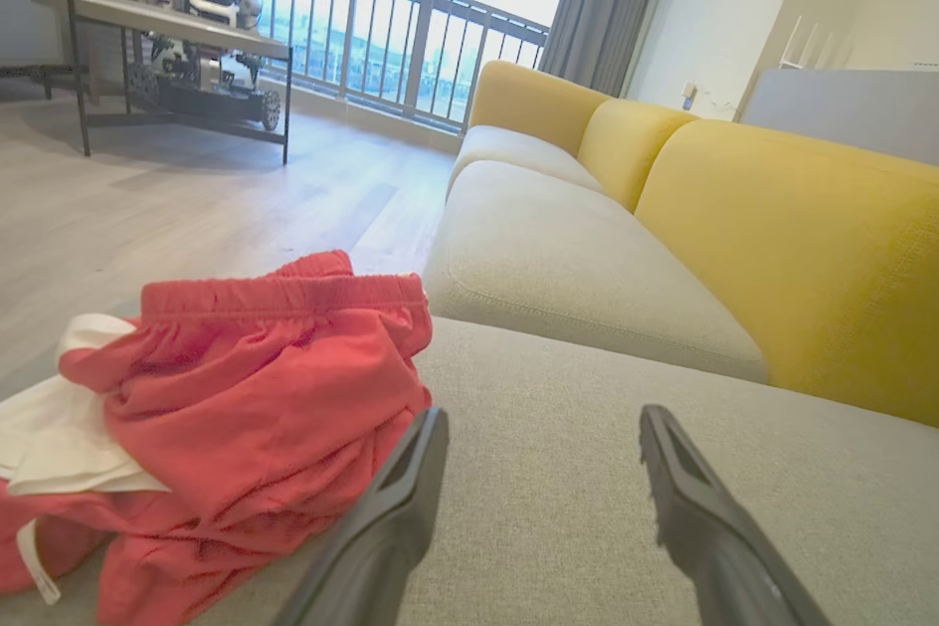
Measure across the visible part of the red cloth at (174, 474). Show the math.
Real size ≈ 12.1 cm
Opposite edges: (72, 351), (255, 571)
Apparent size = sqrt((255 - 72)^2 + (571 - 351)^2) = 286 px
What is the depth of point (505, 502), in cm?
28.6
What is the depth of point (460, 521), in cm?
26.6
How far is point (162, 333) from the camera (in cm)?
19.5
